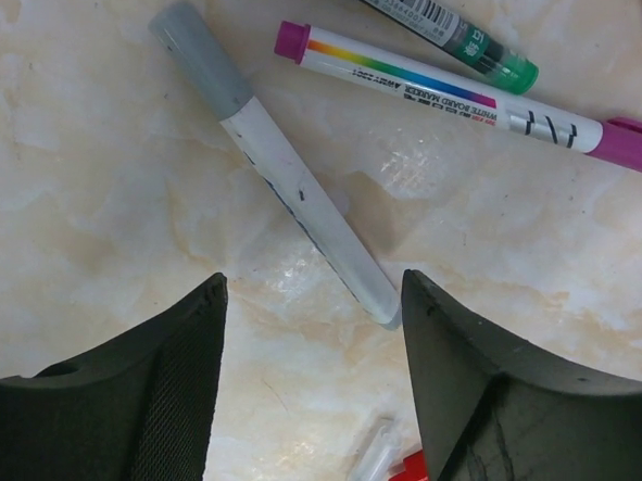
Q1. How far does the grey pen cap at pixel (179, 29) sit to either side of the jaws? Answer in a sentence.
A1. Measured left/right from the fingertips, the grey pen cap at pixel (179, 29) sits 1.4 inches to the left.

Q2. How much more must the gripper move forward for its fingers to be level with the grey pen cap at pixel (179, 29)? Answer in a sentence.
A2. Only counting the approach direction, the grey pen cap at pixel (179, 29) is forward of the fingertip plane by 1.4 inches.

